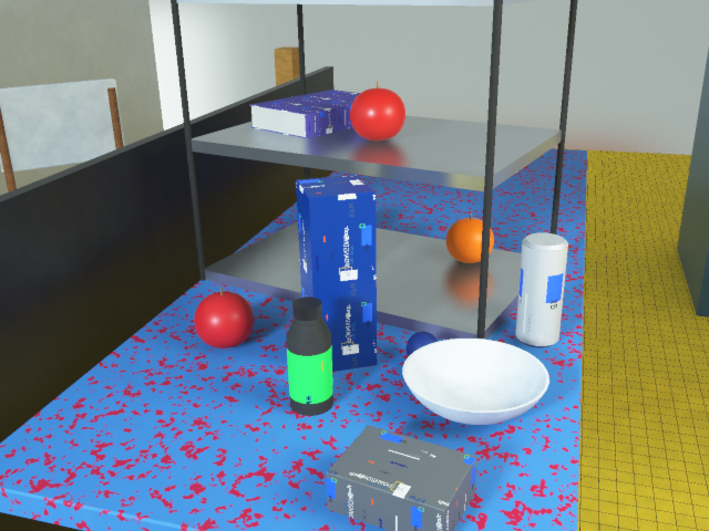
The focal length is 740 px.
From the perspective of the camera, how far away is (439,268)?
1103 millimetres

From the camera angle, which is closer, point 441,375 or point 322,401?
point 322,401

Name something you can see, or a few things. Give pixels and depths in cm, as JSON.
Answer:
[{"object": "bowl", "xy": [475, 379], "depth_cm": 82.7}, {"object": "book", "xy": [306, 114], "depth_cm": 102.0}, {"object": "can", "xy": [541, 289], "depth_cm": 87.1}, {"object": "box", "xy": [401, 482], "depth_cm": 61.2}]

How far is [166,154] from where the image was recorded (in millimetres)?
1199

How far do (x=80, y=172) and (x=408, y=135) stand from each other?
0.452 m

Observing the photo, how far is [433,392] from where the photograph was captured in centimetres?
80.3

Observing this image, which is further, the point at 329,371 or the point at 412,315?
the point at 412,315

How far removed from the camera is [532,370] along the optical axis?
31.37 inches

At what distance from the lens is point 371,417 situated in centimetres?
77.1

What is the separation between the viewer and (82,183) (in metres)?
0.999

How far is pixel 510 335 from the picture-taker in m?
0.935

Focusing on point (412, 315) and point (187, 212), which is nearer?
point (412, 315)

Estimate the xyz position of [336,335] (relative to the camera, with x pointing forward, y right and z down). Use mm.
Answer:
(843, -21, 81)

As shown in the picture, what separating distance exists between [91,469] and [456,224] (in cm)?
62.5

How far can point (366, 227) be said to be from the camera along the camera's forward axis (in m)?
0.803

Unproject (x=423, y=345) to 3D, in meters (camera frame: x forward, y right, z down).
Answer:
(0.848, 0.080, 0.093)

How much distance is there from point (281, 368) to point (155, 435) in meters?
0.174

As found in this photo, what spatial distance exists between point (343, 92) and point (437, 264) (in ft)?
1.053
